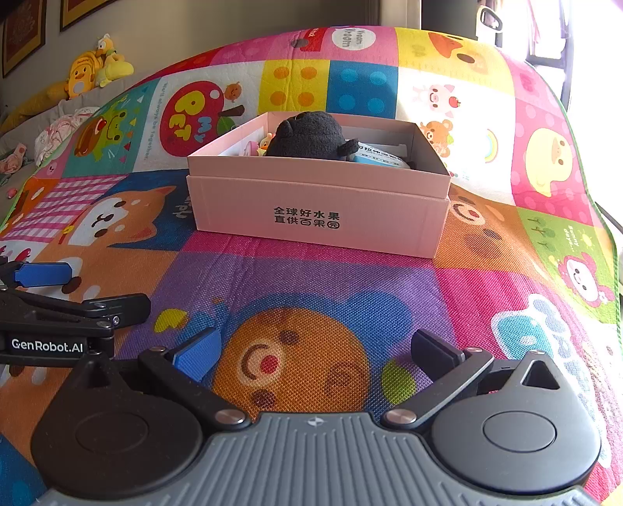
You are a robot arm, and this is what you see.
**Question:** Looking at this photo, would you say point x=388, y=380 is nearer to the camera than point x=287, y=201? Write 1 for yes and 0 for no.
**Answer:** 1

**Question:** Say which is nearer to the lens: point x=400, y=454 or point x=491, y=234. Use a full sentence.
**Answer:** Of point x=491, y=234 and point x=400, y=454, the one nearer the lens is point x=400, y=454.

**Question:** depth check: point x=155, y=218 vs point x=417, y=85, which is farther
Use a full sentence.
**Answer:** Given point x=155, y=218 and point x=417, y=85, the farther one from the lens is point x=417, y=85.

**Question:** Estimate the distance from the camera to point x=360, y=183. I need it in centimeters. Use a full sentence.
**Answer:** The scene depth at point x=360, y=183 is 19 cm.

**Question:** For the log: distance between point x=400, y=454 and point x=491, y=234? I need it in centimeters. Use a full sentence.
**Answer:** Point x=400, y=454 and point x=491, y=234 are 27 cm apart.

**Question:** Point x=388, y=380 from point x=287, y=201, distance? I need it in centimeters. Use a full sentence.
**Answer:** Point x=287, y=201 lies at a distance from point x=388, y=380 of about 14 cm.

**Question:** Estimate the true distance between point x=155, y=218 and point x=417, y=85. I need it in centimeters. Use a full sentence.
**Answer:** The distance from point x=155, y=218 to point x=417, y=85 is 39 cm.

